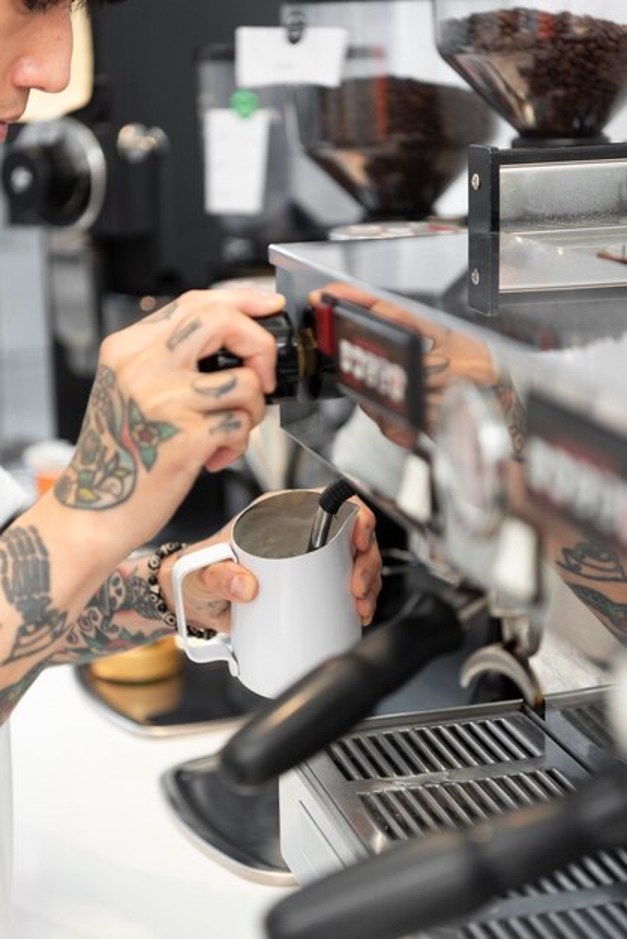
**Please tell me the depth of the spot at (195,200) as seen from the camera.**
7.1 feet

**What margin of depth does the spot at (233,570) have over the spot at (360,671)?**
0.8 feet

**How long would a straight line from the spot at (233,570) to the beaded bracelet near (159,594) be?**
0.7 feet

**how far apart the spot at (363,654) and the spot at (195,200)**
3.7 feet

